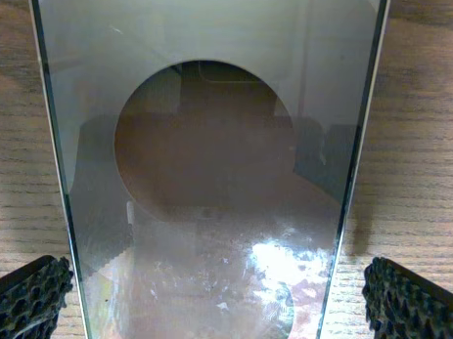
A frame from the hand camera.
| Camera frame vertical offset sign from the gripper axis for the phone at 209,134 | Up. |
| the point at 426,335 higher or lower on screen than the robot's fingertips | Lower. |
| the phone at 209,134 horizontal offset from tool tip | 0.1cm left. |
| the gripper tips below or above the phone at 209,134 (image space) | Below. |
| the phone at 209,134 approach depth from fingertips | 0.9cm. |
